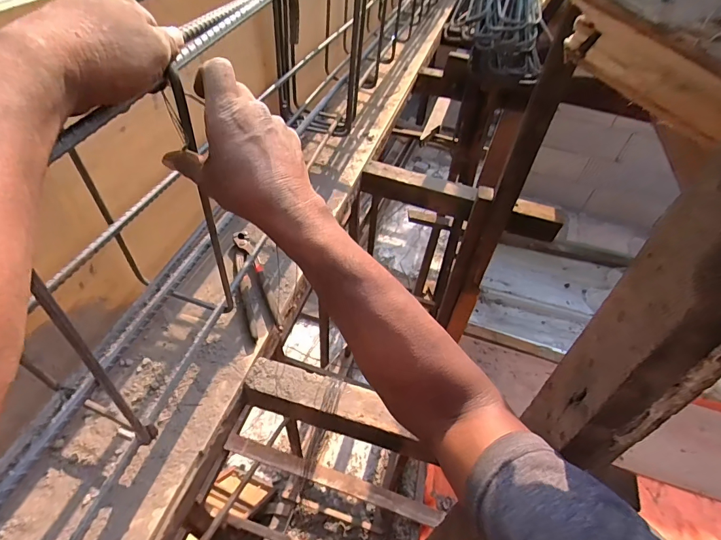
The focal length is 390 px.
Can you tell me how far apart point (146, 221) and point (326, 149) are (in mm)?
464

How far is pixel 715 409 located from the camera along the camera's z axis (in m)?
1.55

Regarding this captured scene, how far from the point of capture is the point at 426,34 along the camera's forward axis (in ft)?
4.89

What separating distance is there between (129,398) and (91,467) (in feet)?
0.28

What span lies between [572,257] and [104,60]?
230.9 cm

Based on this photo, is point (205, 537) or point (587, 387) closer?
point (587, 387)

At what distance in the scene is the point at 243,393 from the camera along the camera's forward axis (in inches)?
21.82

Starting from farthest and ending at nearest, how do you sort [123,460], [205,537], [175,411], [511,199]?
[205,537] > [511,199] > [175,411] > [123,460]

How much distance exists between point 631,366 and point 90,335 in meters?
0.60

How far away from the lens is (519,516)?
242 mm

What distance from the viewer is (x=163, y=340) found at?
57.3 centimetres

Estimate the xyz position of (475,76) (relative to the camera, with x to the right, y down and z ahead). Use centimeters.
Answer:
(32.9, -55.6, 112.0)

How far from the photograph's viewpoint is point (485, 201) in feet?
2.59

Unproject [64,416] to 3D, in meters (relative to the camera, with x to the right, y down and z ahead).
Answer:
(-0.234, 0.116, 0.310)

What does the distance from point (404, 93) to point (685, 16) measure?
3.378 ft

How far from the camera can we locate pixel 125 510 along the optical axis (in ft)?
1.41

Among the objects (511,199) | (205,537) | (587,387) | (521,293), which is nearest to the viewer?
(587,387)

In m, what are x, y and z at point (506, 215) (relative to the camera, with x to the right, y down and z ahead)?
(0.297, -0.111, 0.793)

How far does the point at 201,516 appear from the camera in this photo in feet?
4.17

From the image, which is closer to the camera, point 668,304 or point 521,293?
point 668,304

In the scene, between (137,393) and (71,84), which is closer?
(71,84)

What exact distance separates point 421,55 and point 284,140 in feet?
4.08

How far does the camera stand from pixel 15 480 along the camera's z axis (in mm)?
280
